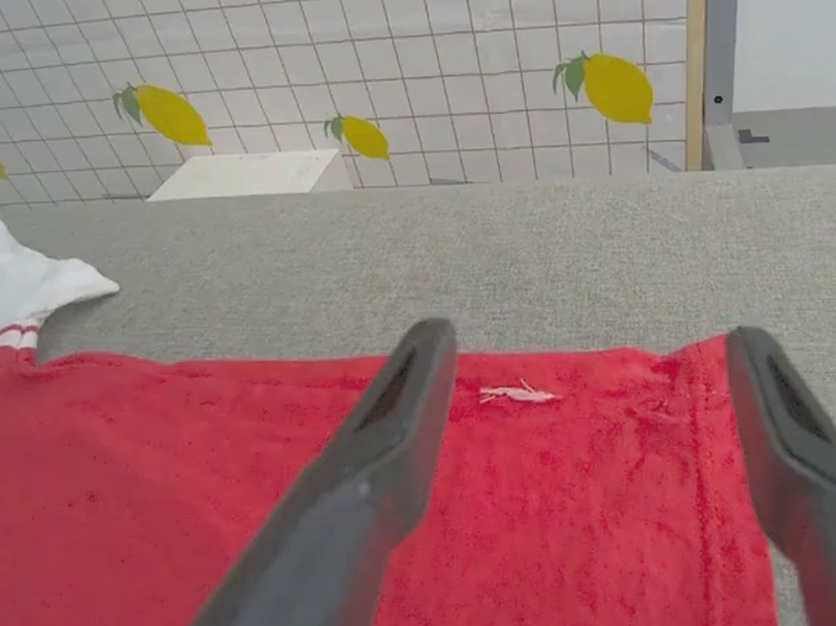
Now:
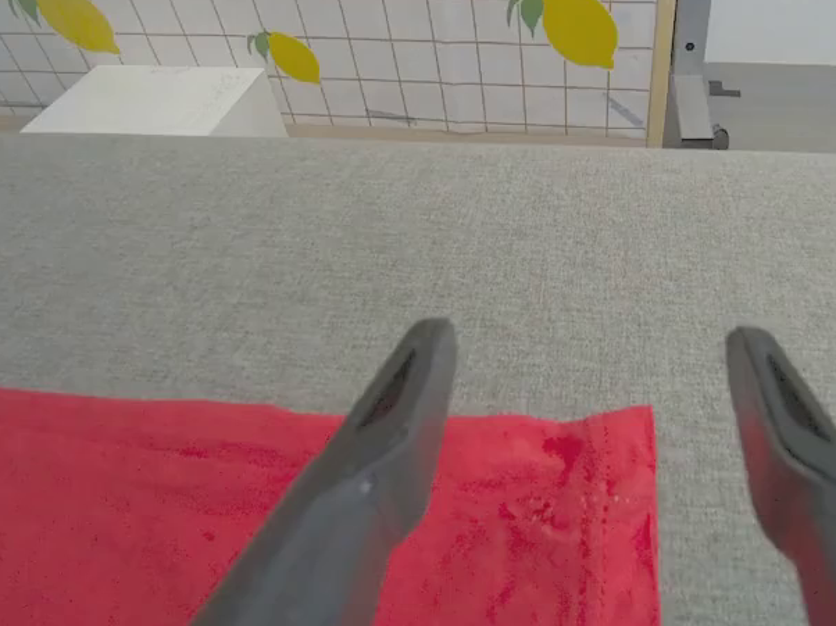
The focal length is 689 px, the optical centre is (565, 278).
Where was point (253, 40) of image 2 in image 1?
[329, 125]
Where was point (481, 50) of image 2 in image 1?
[530, 117]
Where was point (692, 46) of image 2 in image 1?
[720, 99]
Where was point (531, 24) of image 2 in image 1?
[574, 90]
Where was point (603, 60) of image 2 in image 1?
[641, 116]
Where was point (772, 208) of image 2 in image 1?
[810, 203]
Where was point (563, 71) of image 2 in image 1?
[605, 129]
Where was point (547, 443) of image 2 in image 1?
[654, 367]
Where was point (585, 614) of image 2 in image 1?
[698, 472]
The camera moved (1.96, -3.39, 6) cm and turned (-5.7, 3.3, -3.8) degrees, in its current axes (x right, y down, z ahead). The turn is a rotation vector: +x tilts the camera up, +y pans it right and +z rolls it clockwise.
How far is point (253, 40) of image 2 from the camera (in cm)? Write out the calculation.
Same point in image 1: (329, 125)
Lens distortion: small
Without the rotation = (329, 125) rotated by (5.7, -3.3, 3.8) degrees = (290, 29)
Disparity in x = 290 - 253 = 37 px
Pixels from centre = 290 - 565 = -275 px
Depth = (focal length * move right - pixels from centre * move ahead) / disparity = (689 * 1.96 - (-275) * 6) / 37 = (1350.44 - (-1650)) / 37 = 3000.44 / 37 = 81.1 cm
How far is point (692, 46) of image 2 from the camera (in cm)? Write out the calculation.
Same point in image 1: (720, 99)
Lens distortion: small
Without the rotation = (720, 99) rotated by (5.7, -3.3, 3.8) degrees = (697, 36)
Disparity in y = 36 - 46 = -10 px
Pixels from centre = 36 - 278 = -242 px
Depth = (focal length * move down - pixels from centre * move ahead) / disparity = (689 * (-3.39) - (-242) * 6) / (-10) = (-2335.71 - (-1452)) / (-10) = -883.71 / (-10) = 88.4 cm
